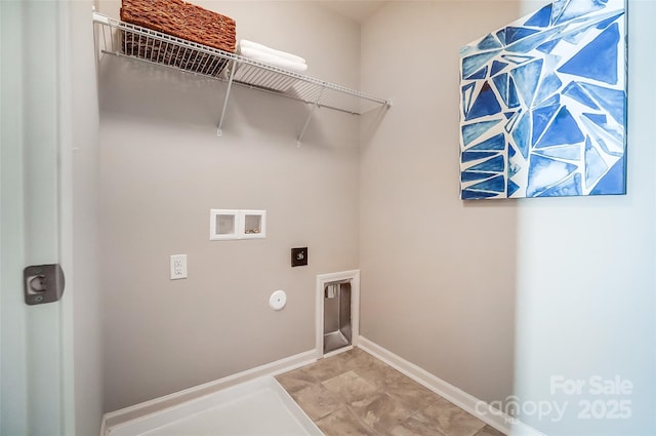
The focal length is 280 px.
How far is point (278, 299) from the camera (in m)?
1.808
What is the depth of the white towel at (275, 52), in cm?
147.7
